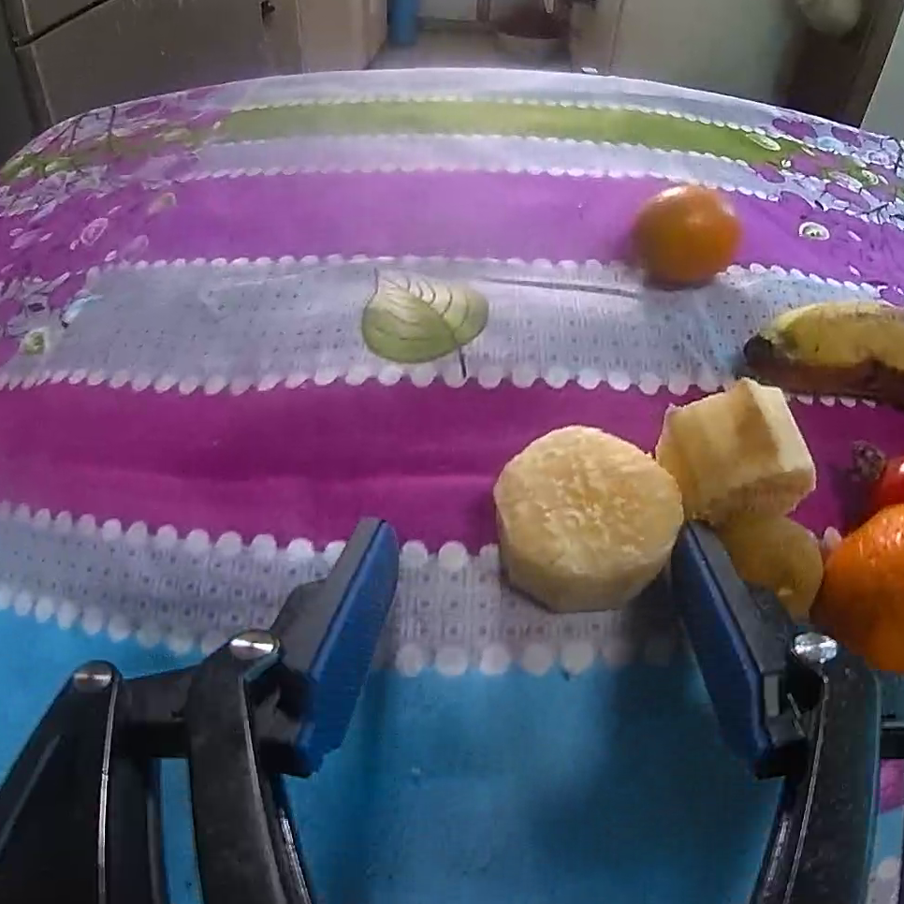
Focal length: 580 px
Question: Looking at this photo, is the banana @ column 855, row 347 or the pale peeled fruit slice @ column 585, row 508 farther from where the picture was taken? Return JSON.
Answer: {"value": "banana"}

